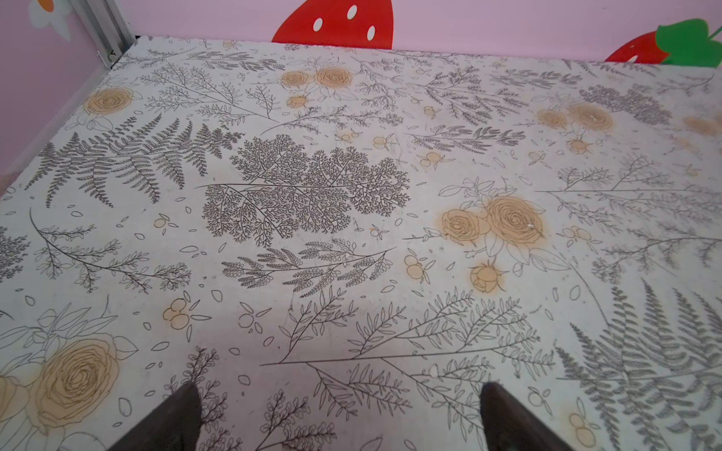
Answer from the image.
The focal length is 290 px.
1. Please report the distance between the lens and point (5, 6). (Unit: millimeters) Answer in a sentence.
From the viewpoint of this photo, point (5, 6) is 243 mm away.
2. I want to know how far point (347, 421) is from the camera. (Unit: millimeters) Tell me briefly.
The range from the camera to point (347, 421) is 137 mm.
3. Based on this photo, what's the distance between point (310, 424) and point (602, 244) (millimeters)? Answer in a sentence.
Measured point to point, point (310, 424) and point (602, 244) are 223 mm apart.
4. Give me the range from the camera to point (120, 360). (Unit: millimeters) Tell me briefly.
The distance between the lens and point (120, 360) is 140 mm.
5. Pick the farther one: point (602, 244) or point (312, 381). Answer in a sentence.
Looking at point (602, 244) and point (312, 381), the one further back is point (602, 244).
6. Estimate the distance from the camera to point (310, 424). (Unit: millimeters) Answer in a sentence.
The distance between the camera and point (310, 424) comes out to 134 mm.
